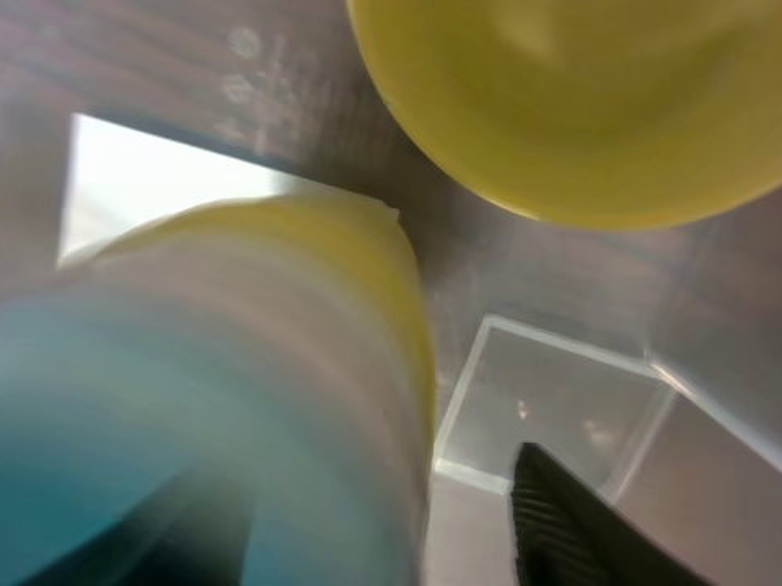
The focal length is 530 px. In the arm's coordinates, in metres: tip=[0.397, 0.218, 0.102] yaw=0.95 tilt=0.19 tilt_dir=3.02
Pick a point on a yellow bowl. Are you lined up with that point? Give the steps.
Yellow bowl: at (619, 114)
Spot straight below the gripper: (404, 316)
Error right in the picture ≈ 0.065 m
Error up in the picture ≈ 0.070 m
Picture right, in the arm's axes = (cos(yaw), sin(yaw)) = (cos(0.95), sin(0.95)) = (0.582, 0.813)
Picture up, in the arm's axes = (-sin(yaw), cos(yaw)) = (-0.813, 0.582)
Move = error right × picture right + error up × picture up = 0.065 × (0.582, 0.813) + 0.070 × (-0.813, 0.582) = (-0.019, 0.094) m
New position = tip + move = (0.397, 0.218) + (-0.019, 0.094) = (0.378, 0.312) m
Length of the move = √((-0.019)² + 0.094²) = 0.096 m
Lined up (within 0.02 m)? 0.096 ≥ 0.02, so no
